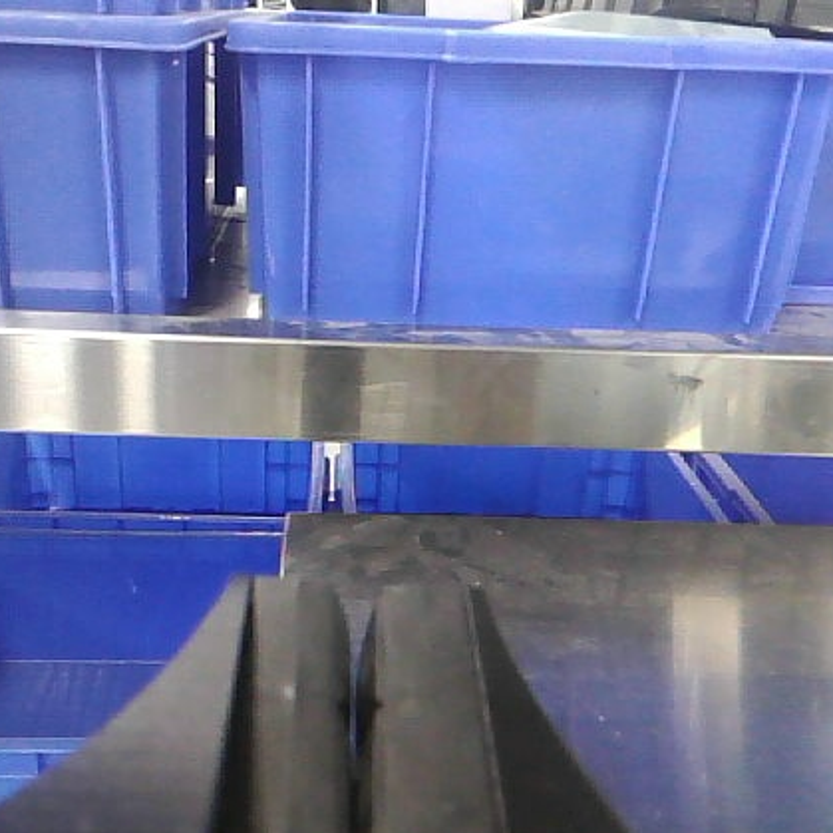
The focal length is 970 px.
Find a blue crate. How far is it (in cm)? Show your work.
Pixel: (450, 173)
Edge pixels: (247, 163), (807, 189)
Span in the image = √((807 - 247)² + (189 - 163)²) = 561 px
True span ≈ 32.1 cm
Depth = focal length × true span / span in the image = 970 × 32.1 / 561 = 55.5 cm
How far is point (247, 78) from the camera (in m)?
0.541
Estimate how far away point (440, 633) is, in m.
0.103
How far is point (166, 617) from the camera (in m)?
1.043
